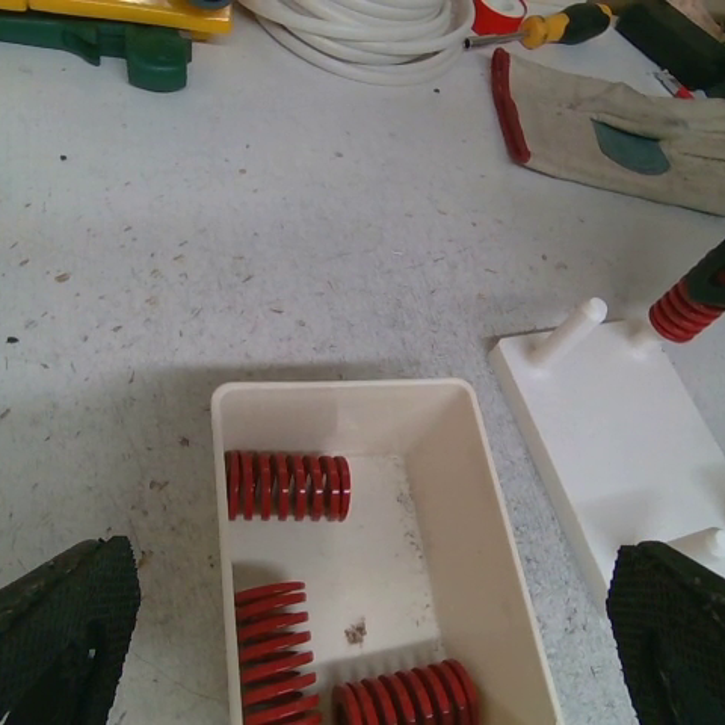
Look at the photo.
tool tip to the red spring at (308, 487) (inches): 6.5
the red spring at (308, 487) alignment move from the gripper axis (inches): left: 1.3 and down: 3.4
